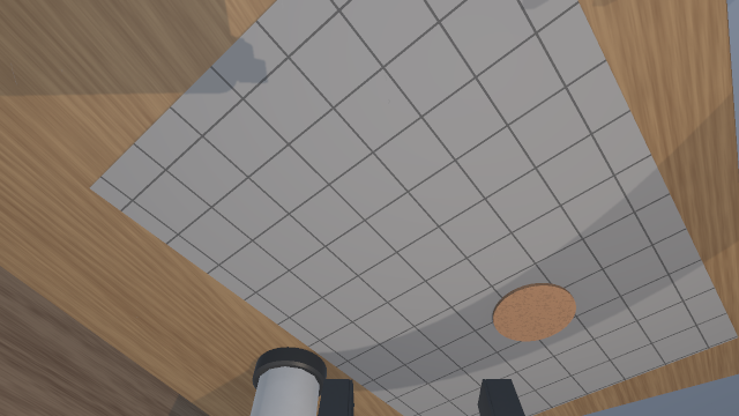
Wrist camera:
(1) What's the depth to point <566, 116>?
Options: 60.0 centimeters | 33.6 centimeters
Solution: 33.6 centimeters
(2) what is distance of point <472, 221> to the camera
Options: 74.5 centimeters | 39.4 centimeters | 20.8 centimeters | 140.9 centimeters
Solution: 39.4 centimeters
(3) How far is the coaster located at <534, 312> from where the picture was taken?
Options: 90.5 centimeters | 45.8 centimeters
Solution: 45.8 centimeters
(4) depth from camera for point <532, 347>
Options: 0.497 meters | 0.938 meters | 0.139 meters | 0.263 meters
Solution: 0.497 meters
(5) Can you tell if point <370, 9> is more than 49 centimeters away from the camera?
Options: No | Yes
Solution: No
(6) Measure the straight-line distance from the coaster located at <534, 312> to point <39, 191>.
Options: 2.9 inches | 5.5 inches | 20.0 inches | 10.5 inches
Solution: 20.0 inches
